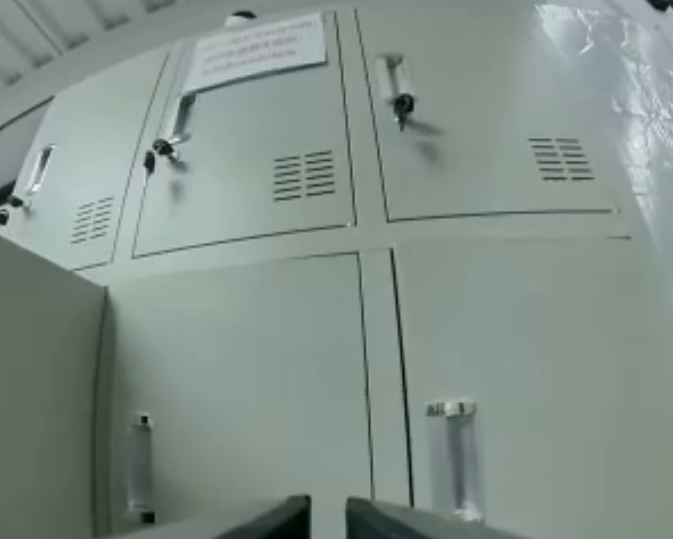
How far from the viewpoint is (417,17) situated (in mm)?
491

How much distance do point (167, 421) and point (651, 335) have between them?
482mm

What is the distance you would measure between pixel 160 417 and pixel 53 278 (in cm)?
17.8

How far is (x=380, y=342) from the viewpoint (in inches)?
11.63

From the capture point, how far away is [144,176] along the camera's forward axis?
1.387ft

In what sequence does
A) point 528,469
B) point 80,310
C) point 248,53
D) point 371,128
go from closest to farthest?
1. point 528,469
2. point 80,310
3. point 371,128
4. point 248,53

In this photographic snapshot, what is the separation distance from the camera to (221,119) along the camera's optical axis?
1.451 feet

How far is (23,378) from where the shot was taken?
231 mm

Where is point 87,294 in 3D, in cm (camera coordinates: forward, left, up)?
(33.1, 27.5, -1.9)

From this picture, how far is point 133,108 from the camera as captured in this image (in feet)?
1.620

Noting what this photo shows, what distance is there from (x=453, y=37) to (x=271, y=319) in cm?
47.6

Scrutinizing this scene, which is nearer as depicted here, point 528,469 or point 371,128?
point 528,469

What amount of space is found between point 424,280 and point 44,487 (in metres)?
0.407

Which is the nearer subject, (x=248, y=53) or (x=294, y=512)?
(x=294, y=512)

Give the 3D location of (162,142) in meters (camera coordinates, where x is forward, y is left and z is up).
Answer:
(0.395, 0.211, 0.162)

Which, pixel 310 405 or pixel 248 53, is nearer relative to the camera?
pixel 310 405

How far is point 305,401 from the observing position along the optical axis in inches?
11.09

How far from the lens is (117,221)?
15.74 inches

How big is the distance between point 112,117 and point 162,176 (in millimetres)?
211

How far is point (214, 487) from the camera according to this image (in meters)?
0.258

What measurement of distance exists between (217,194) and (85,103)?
422mm

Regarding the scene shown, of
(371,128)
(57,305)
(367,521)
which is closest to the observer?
(367,521)

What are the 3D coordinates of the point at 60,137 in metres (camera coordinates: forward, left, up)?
(0.510, 0.484, 0.254)
